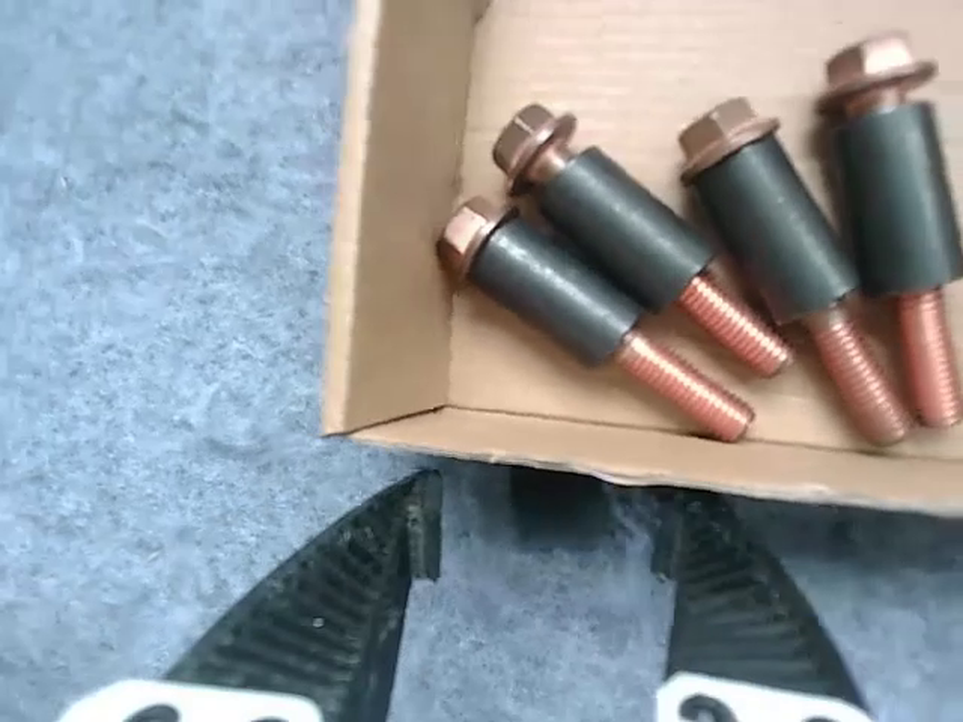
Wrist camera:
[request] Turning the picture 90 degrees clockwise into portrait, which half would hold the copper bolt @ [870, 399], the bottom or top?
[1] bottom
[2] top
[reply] 1
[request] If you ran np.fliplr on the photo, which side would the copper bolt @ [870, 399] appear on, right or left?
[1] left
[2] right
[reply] 1
